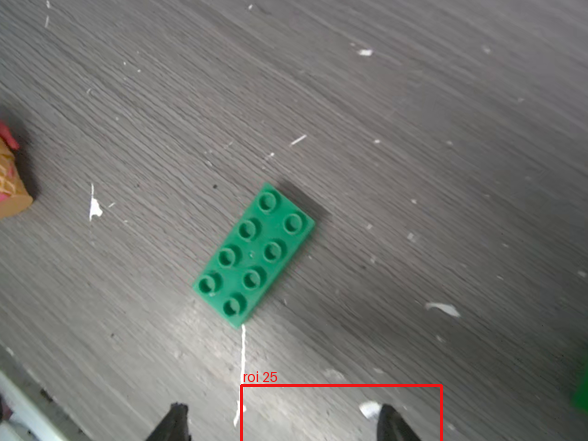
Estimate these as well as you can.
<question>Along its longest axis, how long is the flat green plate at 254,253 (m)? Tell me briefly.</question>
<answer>I'd say 0.061 meters.</answer>
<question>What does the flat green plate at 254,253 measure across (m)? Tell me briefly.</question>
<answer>My estimate is 0.031 meters.</answer>
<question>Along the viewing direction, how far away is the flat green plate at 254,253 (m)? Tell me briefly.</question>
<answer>Roughly 0.150 meters.</answer>
